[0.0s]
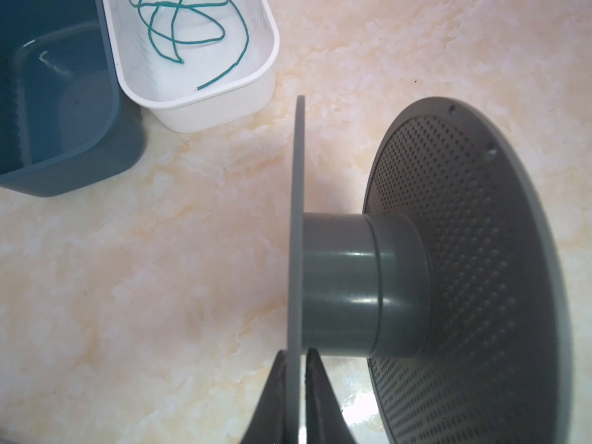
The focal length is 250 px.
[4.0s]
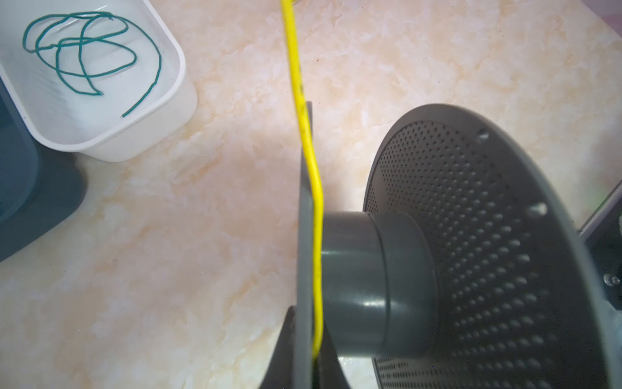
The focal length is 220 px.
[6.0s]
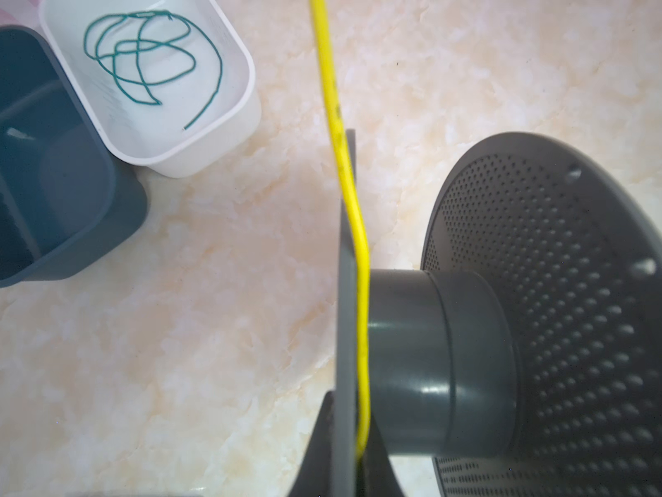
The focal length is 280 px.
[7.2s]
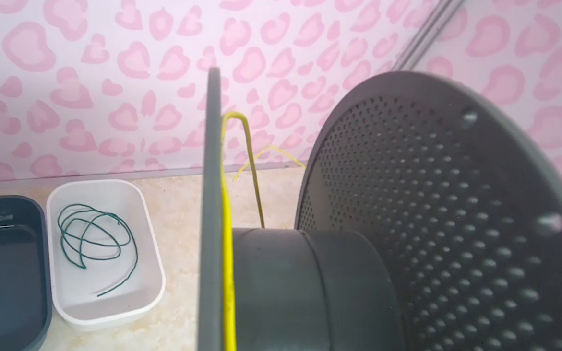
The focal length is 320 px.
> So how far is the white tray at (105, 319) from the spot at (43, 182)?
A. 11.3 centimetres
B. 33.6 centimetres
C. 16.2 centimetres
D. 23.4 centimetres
B
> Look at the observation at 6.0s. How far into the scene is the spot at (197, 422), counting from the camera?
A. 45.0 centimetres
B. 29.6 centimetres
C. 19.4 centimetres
B
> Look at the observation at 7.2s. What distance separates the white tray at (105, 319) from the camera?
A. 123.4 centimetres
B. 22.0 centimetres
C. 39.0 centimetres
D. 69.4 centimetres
C
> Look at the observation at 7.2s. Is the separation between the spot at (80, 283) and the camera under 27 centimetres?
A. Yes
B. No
B
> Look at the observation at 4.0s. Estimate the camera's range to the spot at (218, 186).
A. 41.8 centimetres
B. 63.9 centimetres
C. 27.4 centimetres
C
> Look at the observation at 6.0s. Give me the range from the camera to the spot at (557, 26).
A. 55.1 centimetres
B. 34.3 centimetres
B
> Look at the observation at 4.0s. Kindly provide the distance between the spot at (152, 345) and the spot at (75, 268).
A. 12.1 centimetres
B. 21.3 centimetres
A
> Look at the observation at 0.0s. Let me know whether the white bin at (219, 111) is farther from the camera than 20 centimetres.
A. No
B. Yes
B
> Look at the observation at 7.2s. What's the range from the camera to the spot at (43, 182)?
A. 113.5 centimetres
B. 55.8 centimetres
B
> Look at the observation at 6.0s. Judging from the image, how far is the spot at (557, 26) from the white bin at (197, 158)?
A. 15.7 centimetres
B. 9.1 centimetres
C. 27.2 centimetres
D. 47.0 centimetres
D
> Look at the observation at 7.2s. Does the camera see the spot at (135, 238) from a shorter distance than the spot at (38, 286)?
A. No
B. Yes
A
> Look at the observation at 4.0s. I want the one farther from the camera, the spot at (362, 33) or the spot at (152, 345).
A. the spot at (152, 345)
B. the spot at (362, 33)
B
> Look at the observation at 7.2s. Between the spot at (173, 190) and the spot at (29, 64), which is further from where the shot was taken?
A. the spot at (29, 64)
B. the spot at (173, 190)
B
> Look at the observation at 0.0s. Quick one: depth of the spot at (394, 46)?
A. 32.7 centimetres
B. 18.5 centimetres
A
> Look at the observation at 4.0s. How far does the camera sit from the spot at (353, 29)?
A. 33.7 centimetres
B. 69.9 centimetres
A
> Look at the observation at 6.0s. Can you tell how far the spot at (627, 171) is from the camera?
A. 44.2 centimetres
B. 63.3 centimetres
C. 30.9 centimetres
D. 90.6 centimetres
C
